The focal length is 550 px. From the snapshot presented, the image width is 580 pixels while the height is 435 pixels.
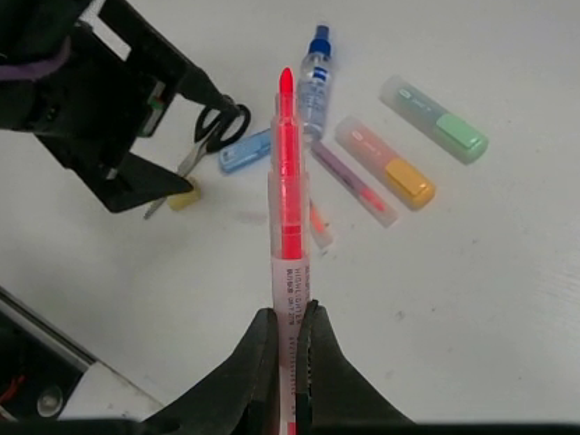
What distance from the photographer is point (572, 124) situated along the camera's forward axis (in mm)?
433

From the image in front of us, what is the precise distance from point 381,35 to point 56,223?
40.9cm

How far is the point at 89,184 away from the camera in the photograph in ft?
1.364

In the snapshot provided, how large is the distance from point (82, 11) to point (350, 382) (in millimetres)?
258

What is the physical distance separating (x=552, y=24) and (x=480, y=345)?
0.953ft

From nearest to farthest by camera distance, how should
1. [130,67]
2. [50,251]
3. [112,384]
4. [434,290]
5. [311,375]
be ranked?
1. [311,375]
2. [130,67]
3. [434,290]
4. [112,384]
5. [50,251]

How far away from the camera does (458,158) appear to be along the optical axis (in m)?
0.459

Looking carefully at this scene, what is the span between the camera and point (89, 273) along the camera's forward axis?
0.580 meters

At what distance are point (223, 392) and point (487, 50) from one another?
0.482 metres

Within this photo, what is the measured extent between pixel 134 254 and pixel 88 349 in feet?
0.336

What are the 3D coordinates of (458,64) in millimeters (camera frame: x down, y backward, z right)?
(-138, -501, 153)

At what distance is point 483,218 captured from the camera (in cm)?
43.1

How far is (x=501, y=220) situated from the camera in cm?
42.4

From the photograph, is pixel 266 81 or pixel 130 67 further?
pixel 266 81

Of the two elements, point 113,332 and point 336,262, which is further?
point 113,332

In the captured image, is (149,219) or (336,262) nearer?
(336,262)

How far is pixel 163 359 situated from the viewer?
0.499m

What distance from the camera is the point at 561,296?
38.2 centimetres

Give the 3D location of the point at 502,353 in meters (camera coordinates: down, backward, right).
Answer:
(0.097, -0.382, 0.152)

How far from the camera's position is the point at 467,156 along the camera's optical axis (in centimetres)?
45.0

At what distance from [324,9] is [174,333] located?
0.371 metres

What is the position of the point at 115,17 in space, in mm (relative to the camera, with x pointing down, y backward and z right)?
(-142, -405, -124)

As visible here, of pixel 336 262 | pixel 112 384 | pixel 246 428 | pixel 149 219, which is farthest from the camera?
pixel 149 219
